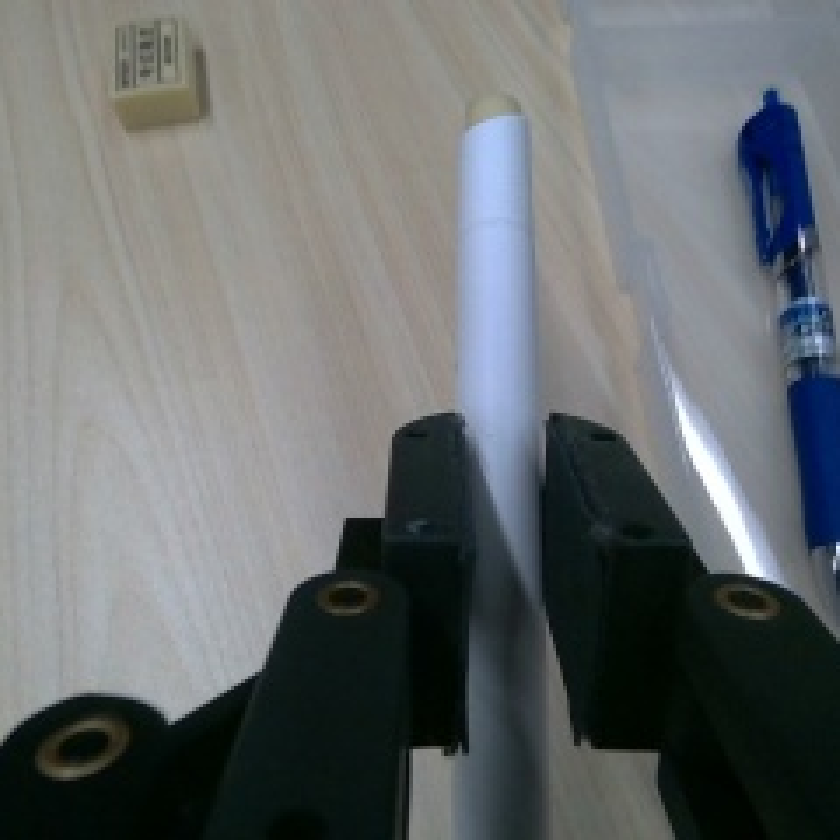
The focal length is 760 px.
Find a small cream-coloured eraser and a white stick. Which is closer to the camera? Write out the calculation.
Small cream-coloured eraser: pixel (155, 61), depth ≈ 21.5 cm
White stick: pixel (502, 768), depth ≈ 8.2 cm
Depths: 8.2 < 21.5
Closer: white stick
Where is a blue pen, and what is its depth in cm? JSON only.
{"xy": [768, 148], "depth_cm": 19.9}
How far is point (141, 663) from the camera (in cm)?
15.4
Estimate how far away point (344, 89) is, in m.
0.227
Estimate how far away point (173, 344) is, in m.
0.188
